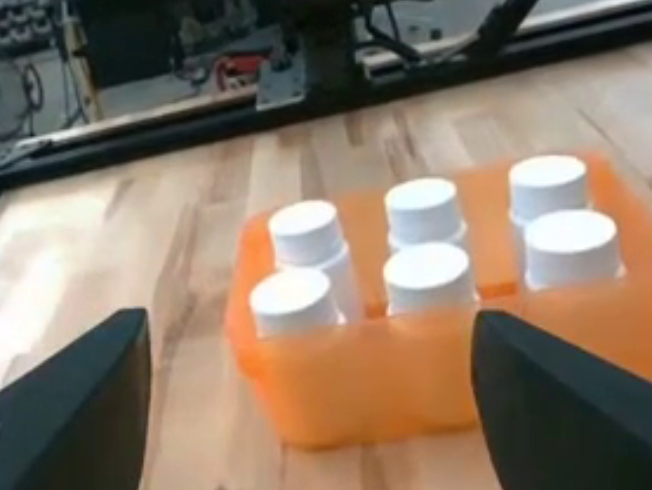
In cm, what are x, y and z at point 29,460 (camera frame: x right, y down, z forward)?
(-2.5, 1.8, 6.3)

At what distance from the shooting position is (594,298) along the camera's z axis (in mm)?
303

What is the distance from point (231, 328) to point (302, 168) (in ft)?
0.978

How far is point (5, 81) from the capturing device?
328.5 centimetres

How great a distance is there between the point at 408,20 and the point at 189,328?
0.464 meters

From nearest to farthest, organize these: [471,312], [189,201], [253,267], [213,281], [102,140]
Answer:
[471,312] < [253,267] < [213,281] < [189,201] < [102,140]

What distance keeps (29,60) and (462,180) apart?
3443 mm

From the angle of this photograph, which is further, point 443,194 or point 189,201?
point 189,201

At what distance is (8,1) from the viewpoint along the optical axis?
358.9 centimetres

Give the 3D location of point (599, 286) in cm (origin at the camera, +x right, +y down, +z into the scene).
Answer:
(10.3, 1.5, 30.4)

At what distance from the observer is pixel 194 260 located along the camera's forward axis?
0.522 metres

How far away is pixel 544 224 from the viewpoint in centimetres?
32.9

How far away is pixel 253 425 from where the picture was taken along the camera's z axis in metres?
0.368

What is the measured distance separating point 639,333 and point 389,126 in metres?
0.373

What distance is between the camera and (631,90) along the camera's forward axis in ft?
2.000

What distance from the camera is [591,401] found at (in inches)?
3.14

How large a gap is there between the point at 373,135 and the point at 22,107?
3.099 meters

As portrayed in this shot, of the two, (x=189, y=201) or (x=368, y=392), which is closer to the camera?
(x=368, y=392)

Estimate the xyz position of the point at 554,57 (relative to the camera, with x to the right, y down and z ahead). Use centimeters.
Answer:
(20.2, -16.8, 69.8)

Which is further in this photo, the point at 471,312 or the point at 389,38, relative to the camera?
the point at 389,38

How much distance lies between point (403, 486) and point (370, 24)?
0.489 metres

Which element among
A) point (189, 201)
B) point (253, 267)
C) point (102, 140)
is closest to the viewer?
point (253, 267)

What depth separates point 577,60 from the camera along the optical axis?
2.273ft
